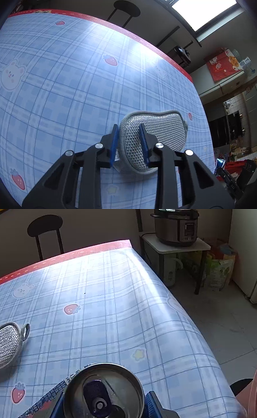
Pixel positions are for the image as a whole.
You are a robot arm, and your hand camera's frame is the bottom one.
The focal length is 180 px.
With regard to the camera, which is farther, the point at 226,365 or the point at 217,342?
the point at 217,342

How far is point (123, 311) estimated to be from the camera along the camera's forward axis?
10.41 inches

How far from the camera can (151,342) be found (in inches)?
8.11

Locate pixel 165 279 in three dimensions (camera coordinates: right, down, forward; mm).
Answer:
(289, -272, 1338)

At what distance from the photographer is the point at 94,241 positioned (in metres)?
1.251

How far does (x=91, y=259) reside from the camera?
396 millimetres

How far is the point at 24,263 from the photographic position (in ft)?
3.773

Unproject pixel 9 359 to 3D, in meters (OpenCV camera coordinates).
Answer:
(-0.180, 0.062, 0.215)

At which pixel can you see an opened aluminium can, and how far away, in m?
[104,405], 0.091 m

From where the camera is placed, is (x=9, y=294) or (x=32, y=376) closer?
(x=32, y=376)

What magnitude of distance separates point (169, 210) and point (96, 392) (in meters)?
1.041

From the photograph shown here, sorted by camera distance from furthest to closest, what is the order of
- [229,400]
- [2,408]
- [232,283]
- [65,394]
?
1. [232,283]
2. [2,408]
3. [229,400]
4. [65,394]

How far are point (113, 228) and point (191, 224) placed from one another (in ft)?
1.901

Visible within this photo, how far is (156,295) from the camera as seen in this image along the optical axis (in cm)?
25.7

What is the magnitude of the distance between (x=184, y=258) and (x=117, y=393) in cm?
150.5

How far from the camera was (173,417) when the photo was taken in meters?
0.079

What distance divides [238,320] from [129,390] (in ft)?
4.447

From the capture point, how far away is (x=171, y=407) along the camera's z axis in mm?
146
